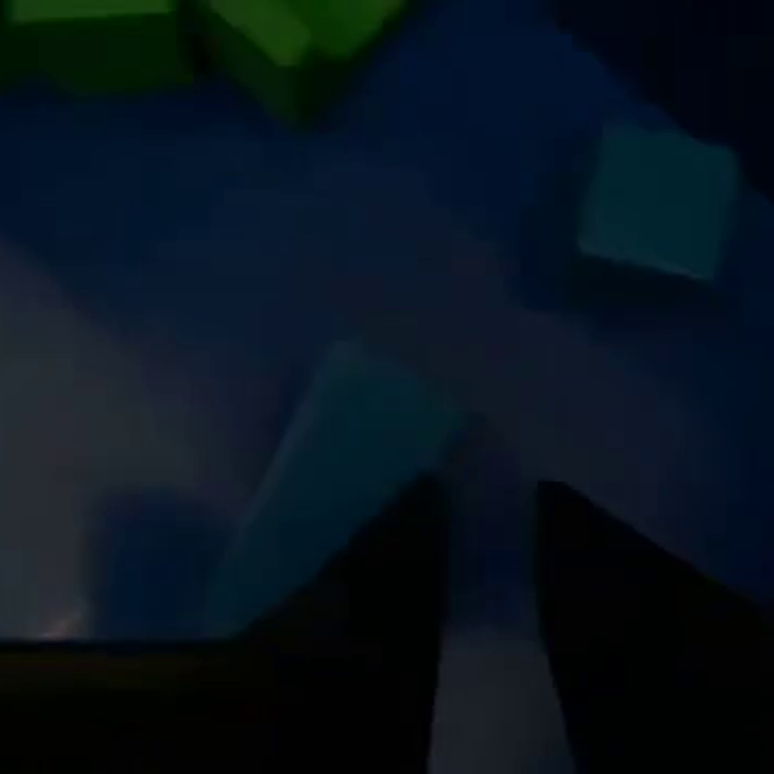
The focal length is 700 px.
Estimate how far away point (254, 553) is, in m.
0.12
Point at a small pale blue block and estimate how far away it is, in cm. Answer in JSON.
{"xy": [663, 183], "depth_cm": 11.6}
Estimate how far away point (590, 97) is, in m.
0.14
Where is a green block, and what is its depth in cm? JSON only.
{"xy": [108, 44], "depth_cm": 11.5}
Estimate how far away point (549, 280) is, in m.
0.14
